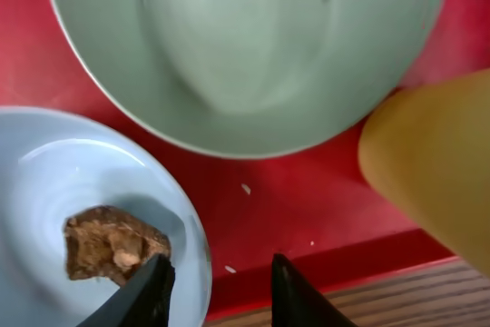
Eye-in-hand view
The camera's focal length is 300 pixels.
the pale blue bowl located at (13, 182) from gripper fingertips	0.096m
